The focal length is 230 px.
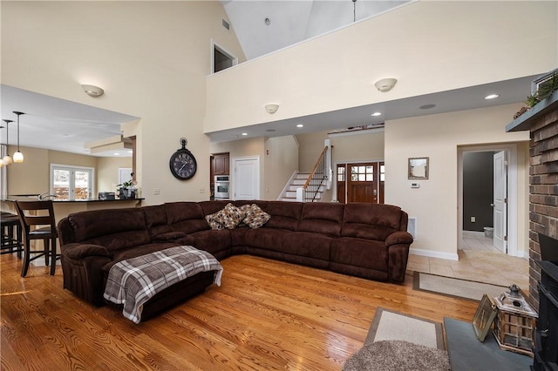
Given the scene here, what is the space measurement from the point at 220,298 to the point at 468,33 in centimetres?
433

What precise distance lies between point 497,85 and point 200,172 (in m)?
5.16

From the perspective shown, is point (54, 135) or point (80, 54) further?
point (54, 135)

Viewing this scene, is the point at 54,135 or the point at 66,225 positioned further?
the point at 54,135

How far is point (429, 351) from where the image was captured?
1.71m

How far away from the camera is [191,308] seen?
239cm

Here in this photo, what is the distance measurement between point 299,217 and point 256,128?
2116 millimetres

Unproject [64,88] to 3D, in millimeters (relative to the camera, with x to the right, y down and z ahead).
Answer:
(-3083, -1400, 3369)

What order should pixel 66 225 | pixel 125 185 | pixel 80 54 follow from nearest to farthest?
pixel 66 225 → pixel 80 54 → pixel 125 185

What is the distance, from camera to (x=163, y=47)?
455cm

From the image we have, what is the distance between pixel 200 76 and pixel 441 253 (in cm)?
600

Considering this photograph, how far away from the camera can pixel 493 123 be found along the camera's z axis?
12.2 ft

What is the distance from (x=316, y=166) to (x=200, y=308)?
5.21 meters

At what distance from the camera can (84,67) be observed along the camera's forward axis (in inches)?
139

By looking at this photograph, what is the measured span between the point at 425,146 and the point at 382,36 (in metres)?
2.00

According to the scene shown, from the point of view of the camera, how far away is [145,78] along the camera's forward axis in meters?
4.29

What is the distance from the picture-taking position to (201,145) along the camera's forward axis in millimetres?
5328

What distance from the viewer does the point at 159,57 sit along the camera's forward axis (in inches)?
177

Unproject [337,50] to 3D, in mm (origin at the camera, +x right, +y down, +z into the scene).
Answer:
(946, -2180, 3762)

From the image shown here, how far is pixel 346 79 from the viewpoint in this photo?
12.1 feet

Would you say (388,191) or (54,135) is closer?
(388,191)

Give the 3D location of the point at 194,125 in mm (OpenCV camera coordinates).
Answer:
(-1856, -1317, 5160)

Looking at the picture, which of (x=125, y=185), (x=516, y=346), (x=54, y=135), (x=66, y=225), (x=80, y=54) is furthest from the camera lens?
(x=54, y=135)
